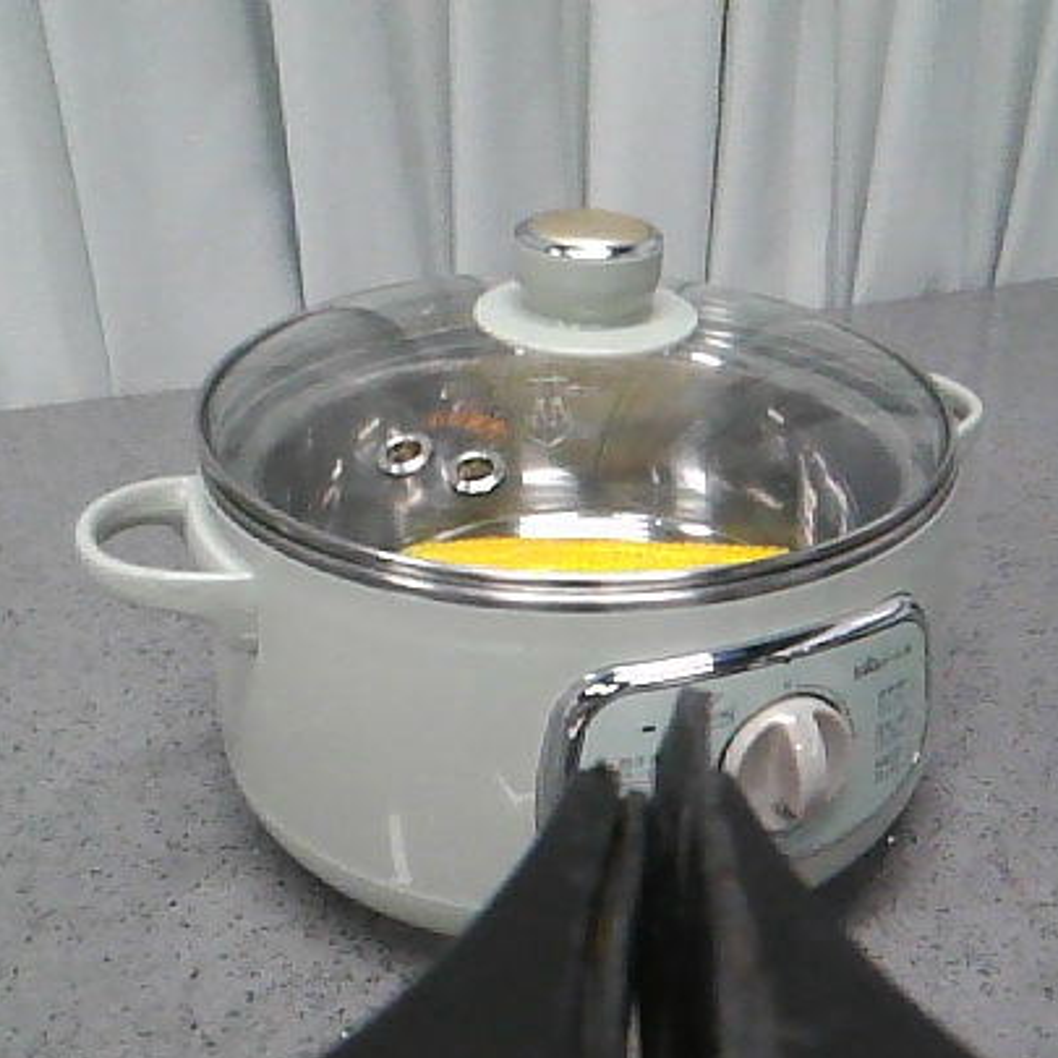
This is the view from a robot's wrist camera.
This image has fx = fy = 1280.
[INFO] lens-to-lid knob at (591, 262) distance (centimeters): 37.3
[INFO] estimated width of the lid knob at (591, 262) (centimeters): 4.2
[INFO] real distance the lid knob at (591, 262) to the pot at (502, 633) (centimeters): 12.0
